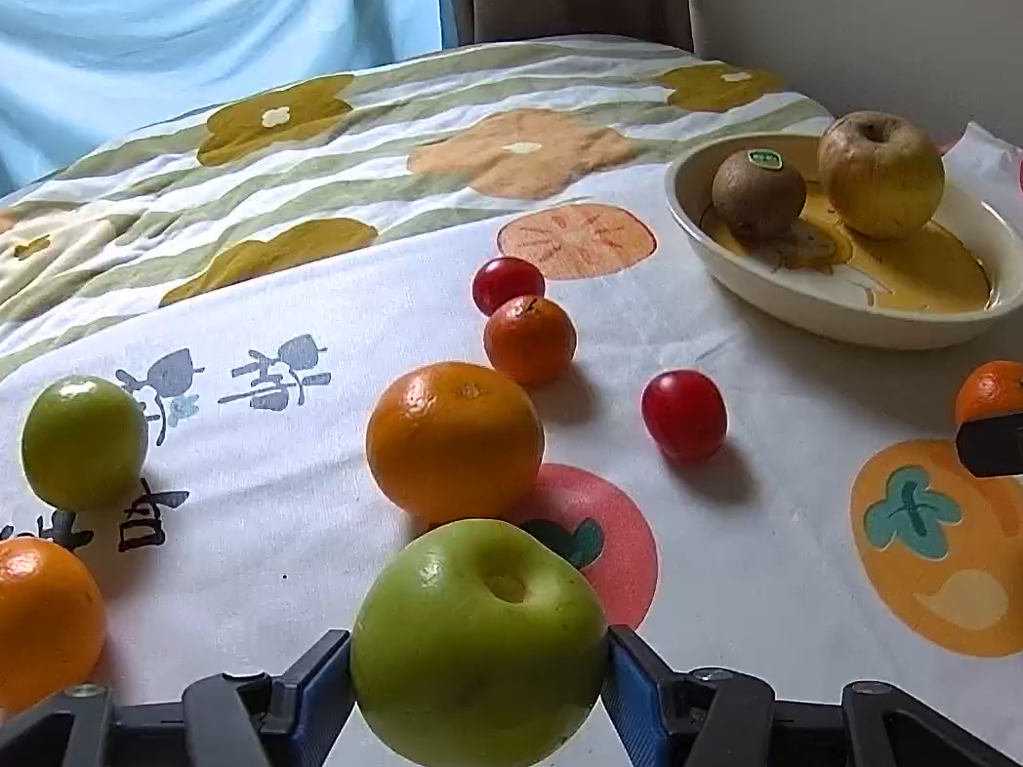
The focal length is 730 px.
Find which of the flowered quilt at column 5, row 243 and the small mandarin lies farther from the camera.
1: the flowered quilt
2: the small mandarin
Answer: 1
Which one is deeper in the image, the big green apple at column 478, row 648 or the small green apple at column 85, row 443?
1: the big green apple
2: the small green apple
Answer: 2
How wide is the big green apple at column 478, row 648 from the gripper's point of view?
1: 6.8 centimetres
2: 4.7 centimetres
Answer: 2
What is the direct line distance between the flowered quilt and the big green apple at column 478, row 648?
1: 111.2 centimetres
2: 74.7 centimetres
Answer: 1
